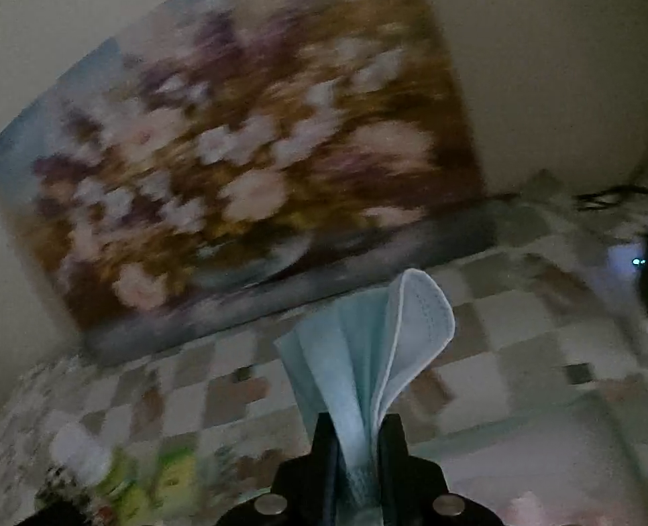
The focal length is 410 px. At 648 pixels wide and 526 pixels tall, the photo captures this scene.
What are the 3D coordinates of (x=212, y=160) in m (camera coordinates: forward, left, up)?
(0.440, 0.124, 0.116)

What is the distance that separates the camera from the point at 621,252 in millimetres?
332

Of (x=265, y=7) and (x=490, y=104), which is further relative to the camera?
(x=490, y=104)

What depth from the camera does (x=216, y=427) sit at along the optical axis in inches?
15.89

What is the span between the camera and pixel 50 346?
695 mm

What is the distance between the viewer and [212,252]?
1.598ft

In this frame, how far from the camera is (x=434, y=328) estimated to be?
0.134m

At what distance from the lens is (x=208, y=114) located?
0.419m

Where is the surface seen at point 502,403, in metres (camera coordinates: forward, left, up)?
(0.300, -0.146, -0.113)

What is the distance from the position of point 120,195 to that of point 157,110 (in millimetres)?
117

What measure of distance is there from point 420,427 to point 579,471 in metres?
0.136

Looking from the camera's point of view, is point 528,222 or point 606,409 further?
point 528,222

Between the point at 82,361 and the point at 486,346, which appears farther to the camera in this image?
the point at 82,361

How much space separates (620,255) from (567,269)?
2.47 inches

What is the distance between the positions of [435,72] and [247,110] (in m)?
0.197

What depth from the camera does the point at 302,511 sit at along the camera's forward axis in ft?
0.254

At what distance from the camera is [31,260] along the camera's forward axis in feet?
1.956
